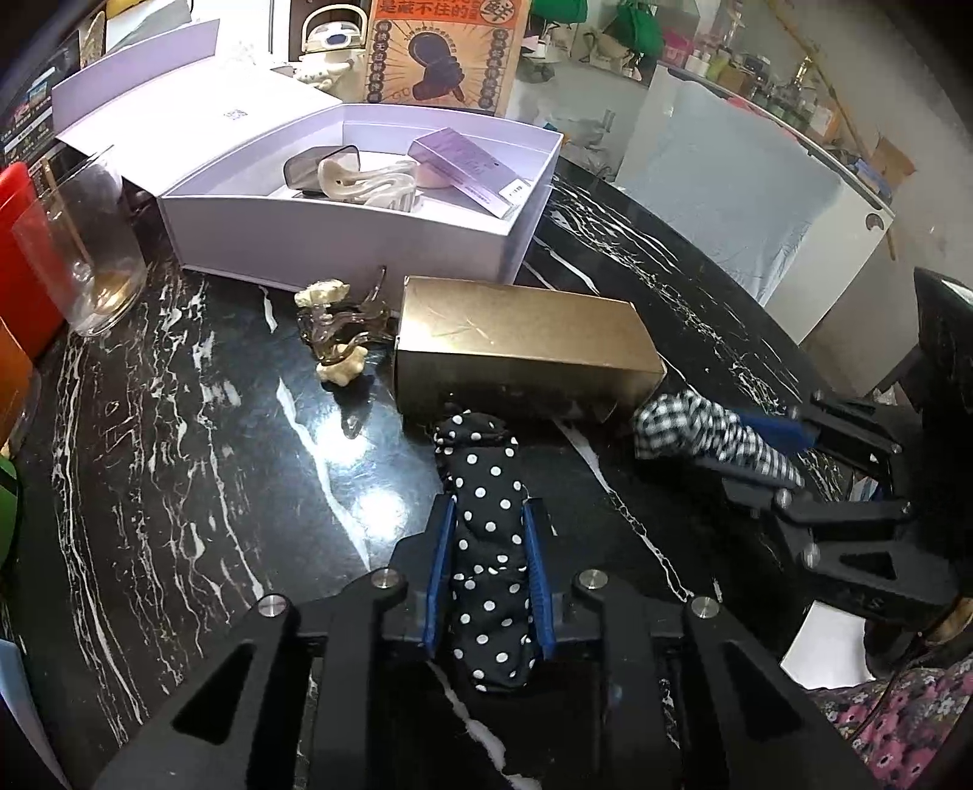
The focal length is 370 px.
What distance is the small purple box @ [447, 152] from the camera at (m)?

0.220

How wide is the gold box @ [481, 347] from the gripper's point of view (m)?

0.050

